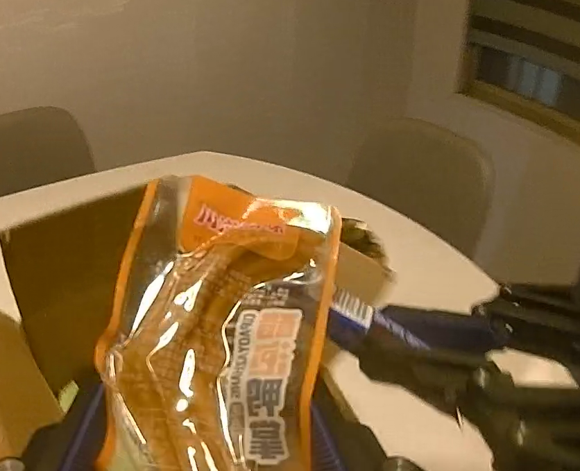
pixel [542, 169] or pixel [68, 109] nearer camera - Pixel [68, 109]
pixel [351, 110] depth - 6ft
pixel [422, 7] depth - 6ft
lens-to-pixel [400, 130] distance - 4ft
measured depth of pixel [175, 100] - 4ft
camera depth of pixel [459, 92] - 6ft
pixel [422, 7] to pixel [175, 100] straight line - 4ft
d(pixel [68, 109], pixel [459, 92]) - 5ft
